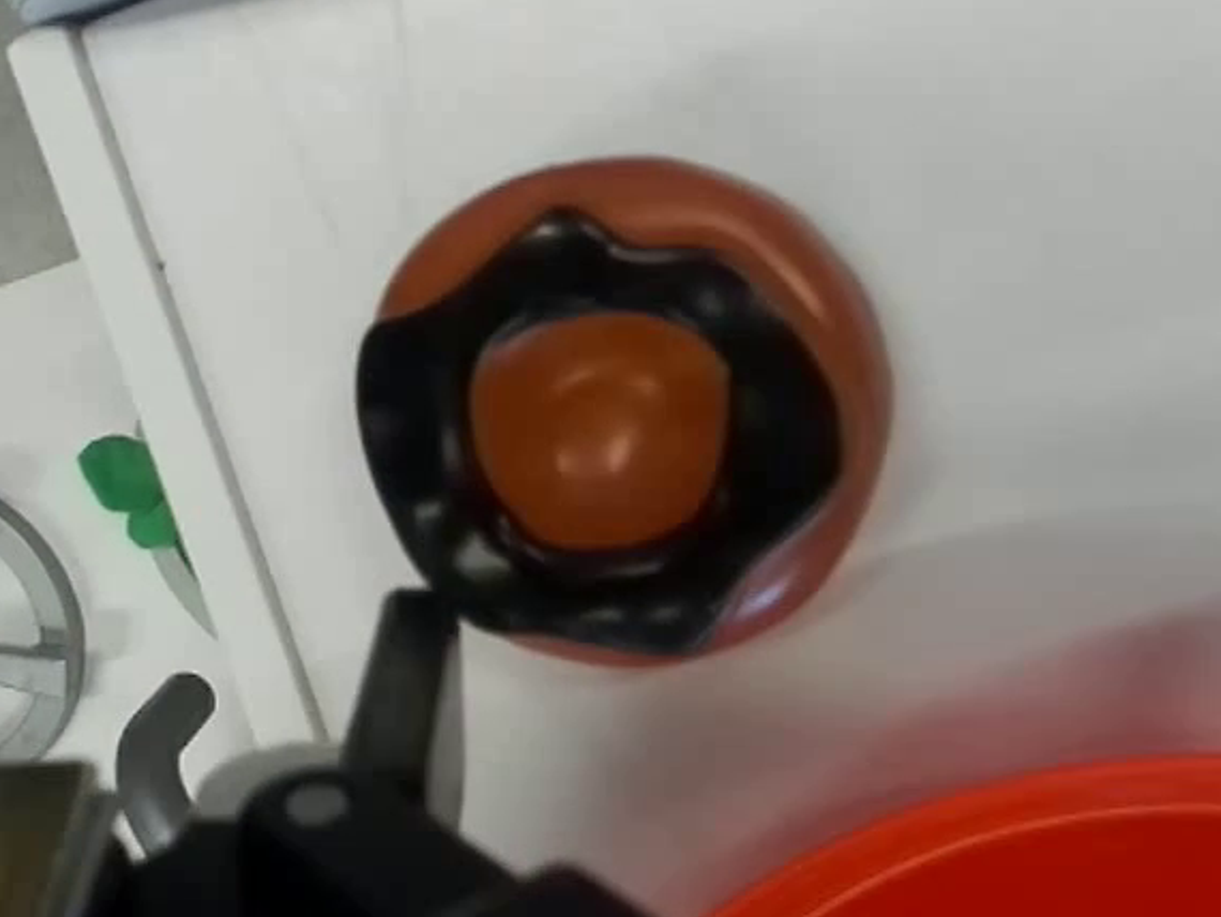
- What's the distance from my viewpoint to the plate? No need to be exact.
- 0.19 m
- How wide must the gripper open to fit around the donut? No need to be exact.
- 0.06 m
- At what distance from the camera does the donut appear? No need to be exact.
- 0.17 m
